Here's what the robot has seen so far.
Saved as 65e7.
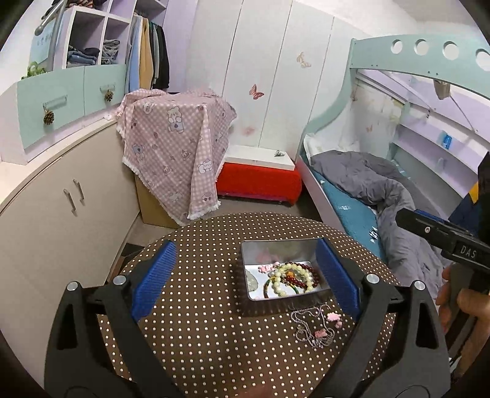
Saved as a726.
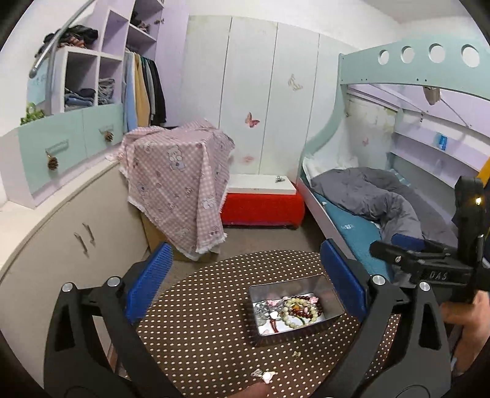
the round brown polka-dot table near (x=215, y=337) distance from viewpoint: 24.1 centimetres.
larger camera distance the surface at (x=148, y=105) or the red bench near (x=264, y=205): The red bench near (x=264, y=205).
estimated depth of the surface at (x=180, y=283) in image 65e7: 24.9 centimetres.
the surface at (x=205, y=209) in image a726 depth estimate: 93.5 centimetres.
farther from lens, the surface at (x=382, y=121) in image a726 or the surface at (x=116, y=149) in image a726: The surface at (x=382, y=121) in image a726.
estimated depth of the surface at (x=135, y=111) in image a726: 93.2 centimetres.
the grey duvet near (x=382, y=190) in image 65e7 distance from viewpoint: 95.0 centimetres.
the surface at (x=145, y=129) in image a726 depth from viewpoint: 99.3 centimetres.
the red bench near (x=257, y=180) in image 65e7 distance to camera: 147.7 centimetres.
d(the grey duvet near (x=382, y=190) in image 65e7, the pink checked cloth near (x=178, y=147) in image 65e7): 121.0 centimetres.
